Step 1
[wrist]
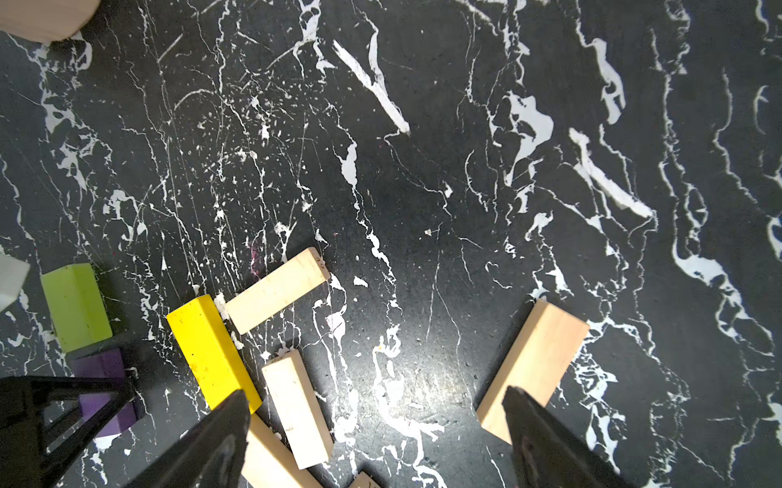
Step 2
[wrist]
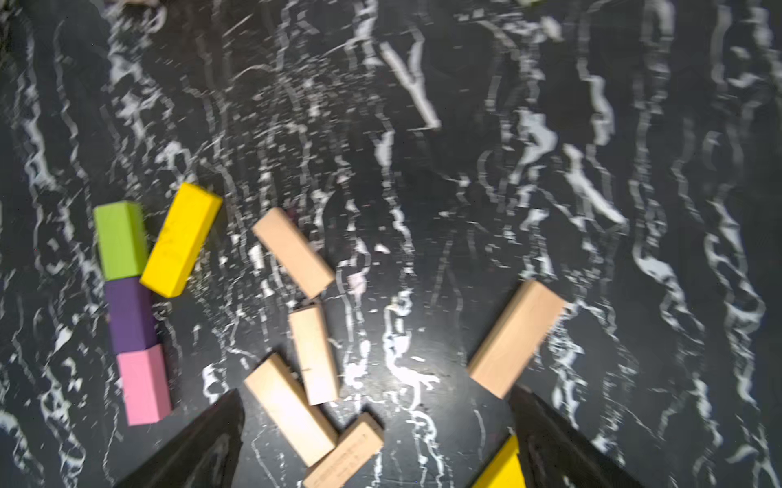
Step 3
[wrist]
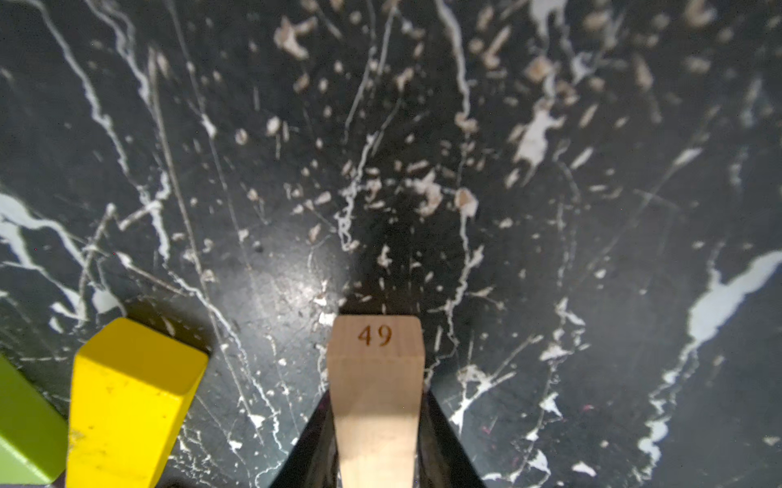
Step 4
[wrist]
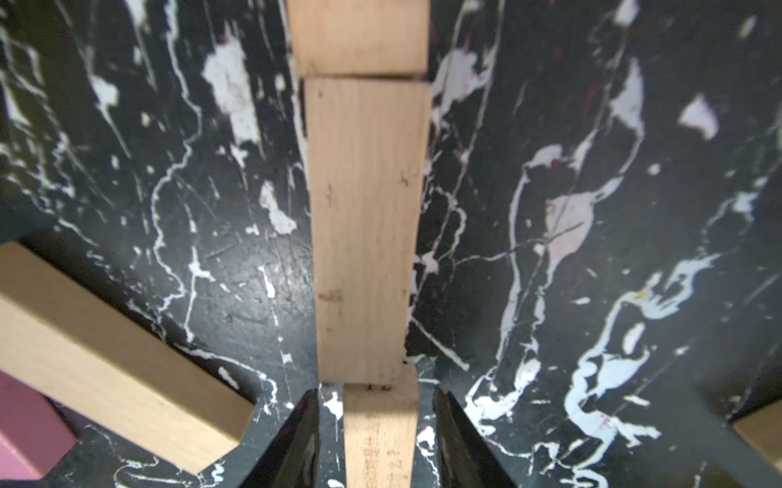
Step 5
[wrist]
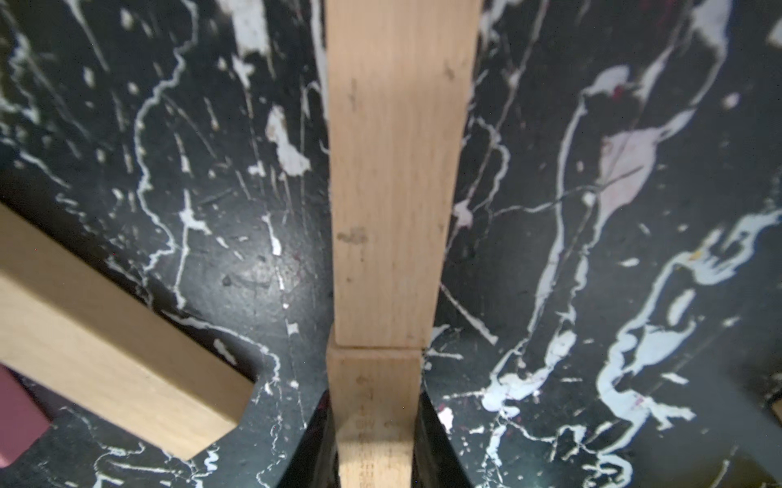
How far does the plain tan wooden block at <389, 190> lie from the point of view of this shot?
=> From where the picture was taken, the plain tan wooden block at <389, 190> is about 2.1 inches away.
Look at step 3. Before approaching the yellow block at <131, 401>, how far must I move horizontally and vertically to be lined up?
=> In the wrist camera view, aligning the jaws with the yellow block at <131, 401> takes a move of 2.9 inches to the left and 0.5 inches up.
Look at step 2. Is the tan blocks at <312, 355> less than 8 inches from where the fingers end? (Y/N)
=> Y.
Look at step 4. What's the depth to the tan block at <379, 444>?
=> As far as I can tell, the tan block at <379, 444> is 3.5 inches from the camera.
